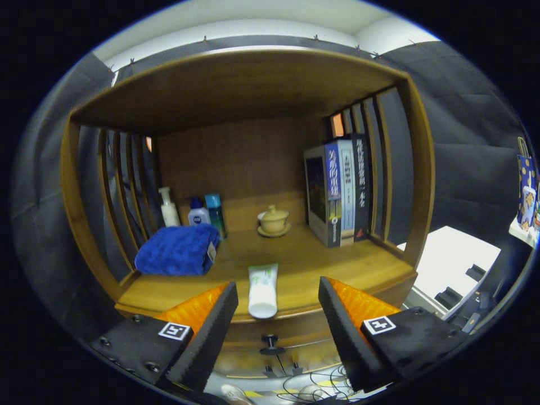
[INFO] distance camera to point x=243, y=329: 21.4 centimeters
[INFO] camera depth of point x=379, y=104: 30.4 centimeters
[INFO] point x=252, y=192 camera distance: 56.9 centimeters
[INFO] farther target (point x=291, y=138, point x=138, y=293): point x=291, y=138
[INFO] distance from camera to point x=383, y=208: 35.5 centimeters
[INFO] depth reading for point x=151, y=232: 45.8 centimeters
